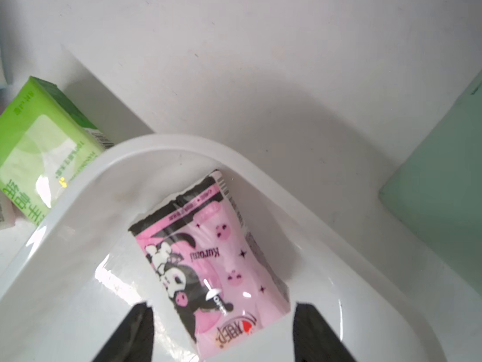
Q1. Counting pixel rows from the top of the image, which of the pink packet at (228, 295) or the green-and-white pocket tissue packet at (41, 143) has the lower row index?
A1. the green-and-white pocket tissue packet

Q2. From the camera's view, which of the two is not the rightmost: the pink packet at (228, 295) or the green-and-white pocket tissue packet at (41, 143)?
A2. the green-and-white pocket tissue packet

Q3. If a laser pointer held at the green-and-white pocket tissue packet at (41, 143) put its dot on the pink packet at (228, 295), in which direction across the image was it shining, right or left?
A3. right

